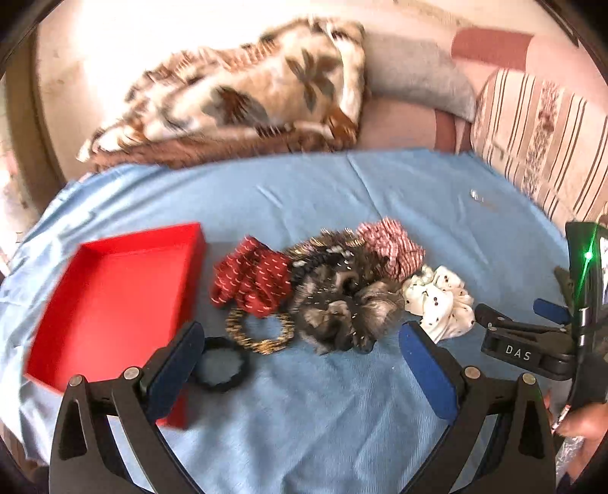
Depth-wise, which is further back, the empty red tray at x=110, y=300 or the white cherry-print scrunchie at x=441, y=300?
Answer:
The farther one is the empty red tray.
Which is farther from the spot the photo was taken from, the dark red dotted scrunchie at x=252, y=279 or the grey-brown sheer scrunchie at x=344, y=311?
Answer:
Probably the dark red dotted scrunchie.
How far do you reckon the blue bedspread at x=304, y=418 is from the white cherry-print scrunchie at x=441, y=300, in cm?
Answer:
Approximately 14.4 cm.
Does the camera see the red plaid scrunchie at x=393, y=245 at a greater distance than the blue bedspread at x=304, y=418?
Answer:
Yes.
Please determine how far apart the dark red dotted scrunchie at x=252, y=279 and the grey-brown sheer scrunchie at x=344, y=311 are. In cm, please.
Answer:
~8.6 cm
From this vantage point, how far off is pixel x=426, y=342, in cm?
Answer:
The depth is 8.3 cm.
